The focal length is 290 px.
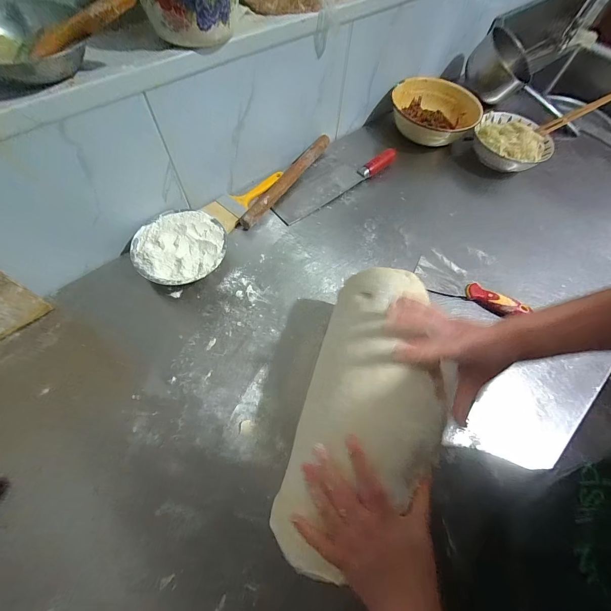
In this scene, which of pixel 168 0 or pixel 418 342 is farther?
pixel 168 0

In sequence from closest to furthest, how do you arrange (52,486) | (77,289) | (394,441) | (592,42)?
(394,441)
(52,486)
(77,289)
(592,42)

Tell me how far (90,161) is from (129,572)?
521mm

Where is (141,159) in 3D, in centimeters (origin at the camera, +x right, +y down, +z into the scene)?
(-25.2, -22.4, 44.9)

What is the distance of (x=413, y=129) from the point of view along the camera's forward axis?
2.163 feet

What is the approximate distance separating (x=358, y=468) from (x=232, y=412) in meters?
0.210

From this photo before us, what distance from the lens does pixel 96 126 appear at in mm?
379

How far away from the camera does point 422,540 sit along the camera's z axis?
10.13 inches

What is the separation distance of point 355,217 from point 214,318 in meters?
0.342

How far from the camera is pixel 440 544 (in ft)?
1.164

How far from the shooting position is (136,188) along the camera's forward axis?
0.477 m

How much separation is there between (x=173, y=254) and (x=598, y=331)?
566 mm

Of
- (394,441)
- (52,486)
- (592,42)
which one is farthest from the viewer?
(592,42)

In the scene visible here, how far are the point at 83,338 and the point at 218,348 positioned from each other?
21.3cm

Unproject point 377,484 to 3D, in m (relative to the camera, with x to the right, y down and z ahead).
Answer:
(0.067, 0.166, 0.272)

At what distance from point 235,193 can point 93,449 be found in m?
0.493

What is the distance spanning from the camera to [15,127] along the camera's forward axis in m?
0.324

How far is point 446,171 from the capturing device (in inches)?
26.94

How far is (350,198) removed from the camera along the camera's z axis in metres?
0.613

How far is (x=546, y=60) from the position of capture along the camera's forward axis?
3.268 ft

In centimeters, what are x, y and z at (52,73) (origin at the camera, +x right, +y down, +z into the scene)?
(-27.2, -24.9, 31.3)

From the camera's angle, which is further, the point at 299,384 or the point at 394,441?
the point at 299,384

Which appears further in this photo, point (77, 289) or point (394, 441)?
point (77, 289)
